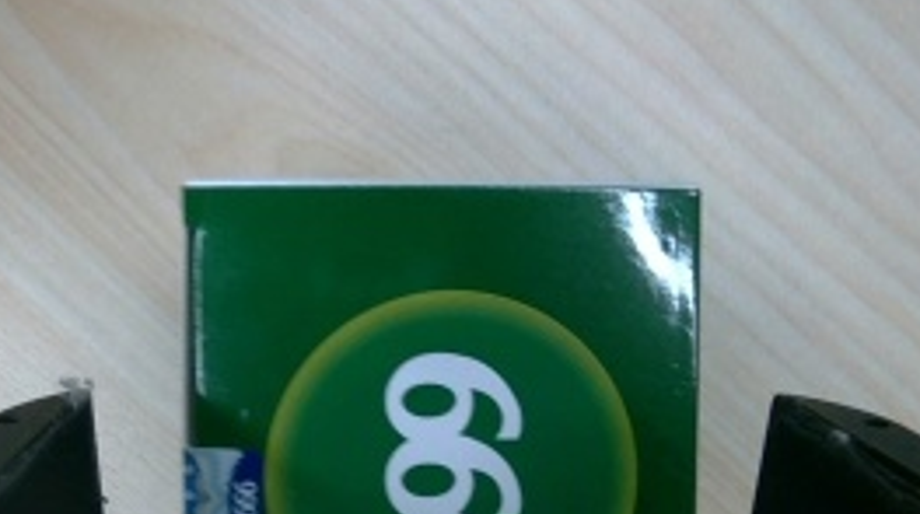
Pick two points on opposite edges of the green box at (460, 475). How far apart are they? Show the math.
Real size ~ 7.3 cm
Opposite edges: (187, 475), (694, 475)
Size in the image = 694 - 187 = 507 px
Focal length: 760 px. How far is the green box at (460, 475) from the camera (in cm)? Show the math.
Depth = focal length * real size / size in the image = 760 * 7.3 / 507 = 10.9 cm
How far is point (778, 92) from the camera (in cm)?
18.5
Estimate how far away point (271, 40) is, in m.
0.180
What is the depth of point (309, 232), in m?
0.107
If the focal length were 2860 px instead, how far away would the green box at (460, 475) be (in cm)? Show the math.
Depth = focal length * real size / size in the image = 2860 * 7.3 / 507 = 41.2 cm
